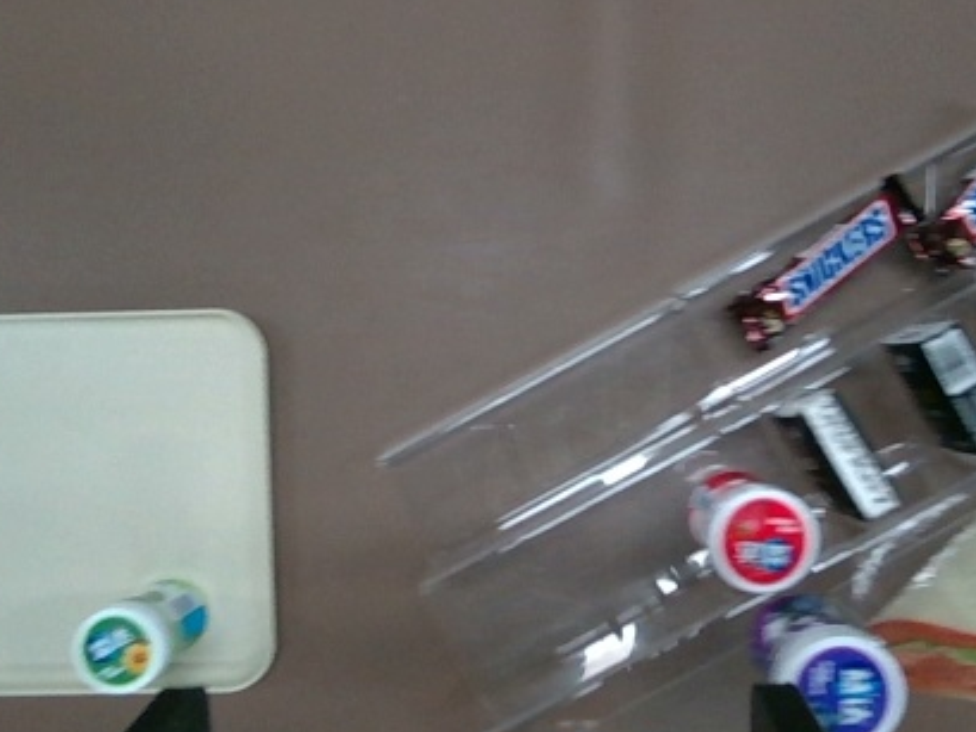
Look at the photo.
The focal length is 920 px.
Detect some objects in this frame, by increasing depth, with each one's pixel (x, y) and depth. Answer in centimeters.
1. bottle with red lid: [760, 537], 46.7 cm
2. black box: [843, 463], 49.8 cm
3. chocolate bar: [762, 313], 59.2 cm

